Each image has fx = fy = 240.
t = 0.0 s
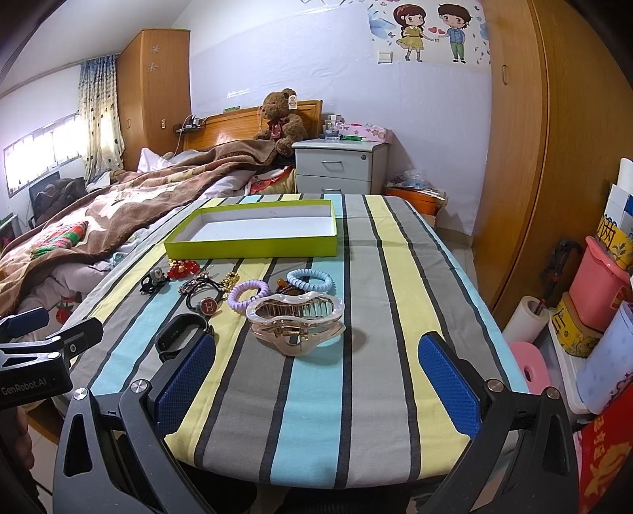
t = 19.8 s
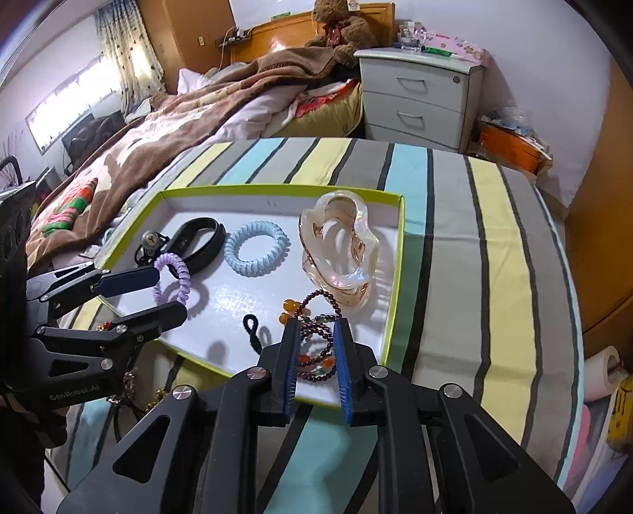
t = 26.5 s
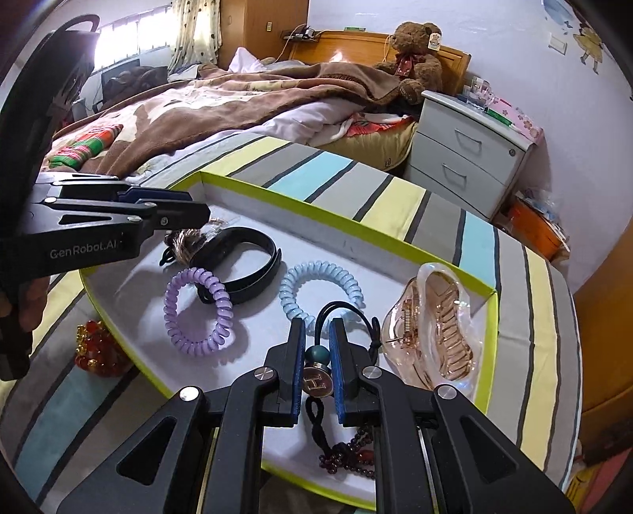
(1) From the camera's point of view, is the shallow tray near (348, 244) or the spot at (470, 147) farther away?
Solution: the spot at (470, 147)
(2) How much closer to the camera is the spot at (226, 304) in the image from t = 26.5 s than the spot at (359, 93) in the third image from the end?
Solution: 1114 millimetres
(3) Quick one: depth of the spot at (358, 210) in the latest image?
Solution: 236 millimetres
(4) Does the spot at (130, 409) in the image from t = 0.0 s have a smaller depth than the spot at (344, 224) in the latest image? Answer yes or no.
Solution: yes
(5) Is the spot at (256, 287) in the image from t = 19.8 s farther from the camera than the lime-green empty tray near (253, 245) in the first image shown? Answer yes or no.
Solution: no
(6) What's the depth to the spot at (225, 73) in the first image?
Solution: 1524 millimetres
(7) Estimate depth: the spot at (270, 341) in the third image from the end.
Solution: 216 millimetres
